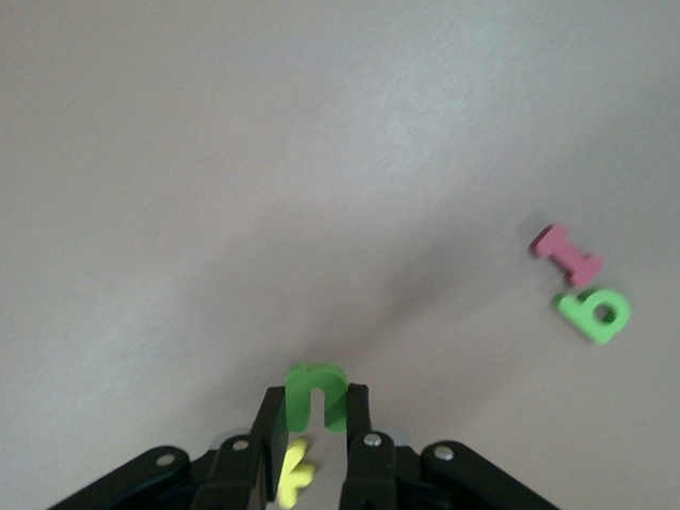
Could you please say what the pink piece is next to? The pink piece is next to a green piece with a round hole in it.
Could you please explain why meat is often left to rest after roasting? Resting lets the juices settle back through the meat, so it stays moister when it is sliced.
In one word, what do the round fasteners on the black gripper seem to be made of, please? Metal
Taking depth into account, what's the distance between the green letter at (x=336, y=399) and the point at (x=270, y=45)? No need to be exact. roughly 168 millimetres
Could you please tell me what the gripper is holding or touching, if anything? The gripper appears to be holding a green piece shaped like a lowercase letter n.
